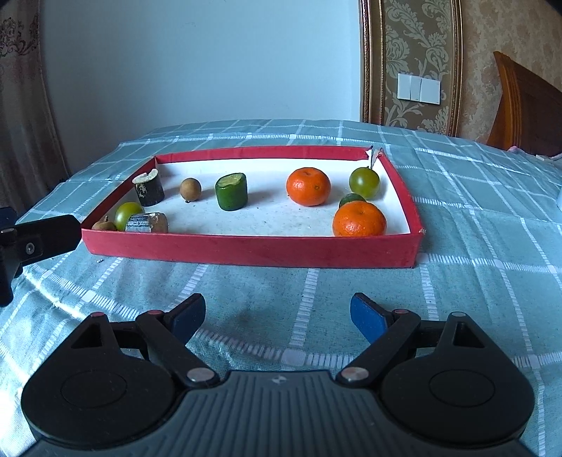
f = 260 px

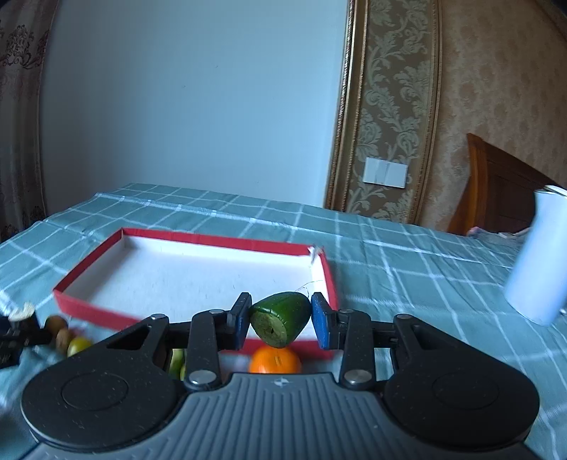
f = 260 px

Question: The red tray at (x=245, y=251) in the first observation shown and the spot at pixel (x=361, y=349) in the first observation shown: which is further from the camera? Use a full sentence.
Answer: Of the red tray at (x=245, y=251) in the first observation shown and the spot at pixel (x=361, y=349) in the first observation shown, the one sitting further away is the red tray at (x=245, y=251) in the first observation shown.

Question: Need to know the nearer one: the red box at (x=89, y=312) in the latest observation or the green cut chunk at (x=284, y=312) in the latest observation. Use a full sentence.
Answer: Comparing the red box at (x=89, y=312) in the latest observation and the green cut chunk at (x=284, y=312) in the latest observation, the smaller distance from the camera belongs to the green cut chunk.

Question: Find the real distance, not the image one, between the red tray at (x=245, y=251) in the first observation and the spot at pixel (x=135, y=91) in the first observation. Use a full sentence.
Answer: The actual distance between the red tray at (x=245, y=251) in the first observation and the spot at pixel (x=135, y=91) in the first observation is close to 36.3in.

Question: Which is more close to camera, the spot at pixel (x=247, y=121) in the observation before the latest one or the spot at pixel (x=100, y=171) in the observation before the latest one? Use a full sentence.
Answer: Between the spot at pixel (x=247, y=121) in the observation before the latest one and the spot at pixel (x=100, y=171) in the observation before the latest one, the one more in the foreground is the spot at pixel (x=100, y=171) in the observation before the latest one.

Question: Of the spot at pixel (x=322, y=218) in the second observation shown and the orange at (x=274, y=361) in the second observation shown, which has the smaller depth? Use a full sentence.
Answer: Of the spot at pixel (x=322, y=218) in the second observation shown and the orange at (x=274, y=361) in the second observation shown, nearest the camera position is the orange at (x=274, y=361) in the second observation shown.

